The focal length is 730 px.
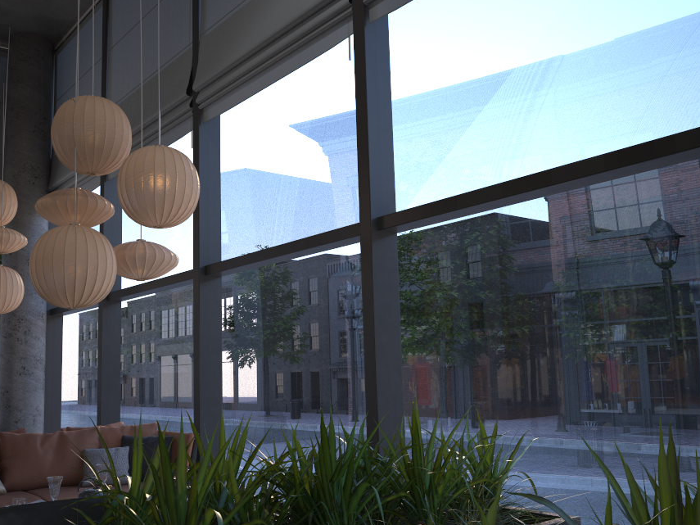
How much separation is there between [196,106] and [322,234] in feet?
6.78

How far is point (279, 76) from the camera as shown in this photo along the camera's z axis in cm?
505

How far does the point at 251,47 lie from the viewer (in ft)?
17.1

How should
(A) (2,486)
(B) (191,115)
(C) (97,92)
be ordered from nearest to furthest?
(A) (2,486)
(B) (191,115)
(C) (97,92)

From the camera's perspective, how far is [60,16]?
8455 millimetres

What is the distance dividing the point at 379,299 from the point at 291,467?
69.0 inches

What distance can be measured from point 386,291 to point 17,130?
6.31 m

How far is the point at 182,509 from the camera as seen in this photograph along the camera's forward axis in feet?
6.81

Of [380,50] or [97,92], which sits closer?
[380,50]

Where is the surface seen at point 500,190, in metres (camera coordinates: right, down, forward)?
(0.72, -0.34, 3.49)

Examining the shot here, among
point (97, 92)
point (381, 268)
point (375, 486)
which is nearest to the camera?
point (375, 486)

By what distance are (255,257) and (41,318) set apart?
14.5ft

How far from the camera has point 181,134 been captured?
20.3 feet

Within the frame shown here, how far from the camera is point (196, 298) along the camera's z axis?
18.8 feet

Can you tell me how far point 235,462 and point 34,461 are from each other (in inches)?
127

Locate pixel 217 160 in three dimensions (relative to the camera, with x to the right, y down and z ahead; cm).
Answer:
(-109, -83, 596)

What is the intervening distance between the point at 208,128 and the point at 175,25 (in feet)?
3.79

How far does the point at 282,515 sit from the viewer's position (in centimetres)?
232

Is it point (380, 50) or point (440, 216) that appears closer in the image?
point (440, 216)

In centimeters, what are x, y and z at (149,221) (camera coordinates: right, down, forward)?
(-113, -23, 409)

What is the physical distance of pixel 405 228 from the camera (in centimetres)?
413

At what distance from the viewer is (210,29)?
5.88 meters

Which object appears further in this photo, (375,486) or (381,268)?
(381,268)
